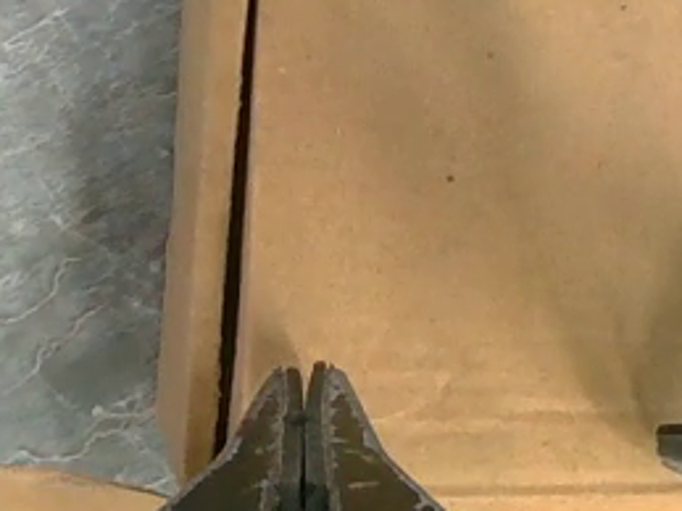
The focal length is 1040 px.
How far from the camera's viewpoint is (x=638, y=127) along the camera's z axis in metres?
0.18

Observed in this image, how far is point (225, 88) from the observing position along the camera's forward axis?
0.16 m

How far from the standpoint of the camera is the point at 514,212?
6.67 inches

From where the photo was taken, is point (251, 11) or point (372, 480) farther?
point (251, 11)

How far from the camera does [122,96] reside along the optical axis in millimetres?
208

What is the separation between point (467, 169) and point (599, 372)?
0.04 m

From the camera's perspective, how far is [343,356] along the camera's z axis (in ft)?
0.53

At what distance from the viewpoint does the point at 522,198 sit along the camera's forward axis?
0.17 metres

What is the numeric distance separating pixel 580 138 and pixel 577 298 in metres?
0.03

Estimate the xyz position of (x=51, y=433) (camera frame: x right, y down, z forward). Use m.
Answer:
(-0.060, 0.037, 0.214)

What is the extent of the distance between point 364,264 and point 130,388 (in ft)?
0.26

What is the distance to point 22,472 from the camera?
8.31 inches

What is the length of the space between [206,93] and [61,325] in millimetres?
75

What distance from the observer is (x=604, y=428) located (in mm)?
174

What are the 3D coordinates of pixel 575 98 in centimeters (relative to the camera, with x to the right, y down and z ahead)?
(3.9, -2.6, 17.3)

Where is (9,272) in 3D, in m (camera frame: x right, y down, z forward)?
(-0.067, 0.003, 0.206)

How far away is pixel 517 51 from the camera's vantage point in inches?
6.71

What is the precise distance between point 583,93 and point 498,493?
6.8cm

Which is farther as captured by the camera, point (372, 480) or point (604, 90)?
point (604, 90)

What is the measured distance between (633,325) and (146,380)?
101mm
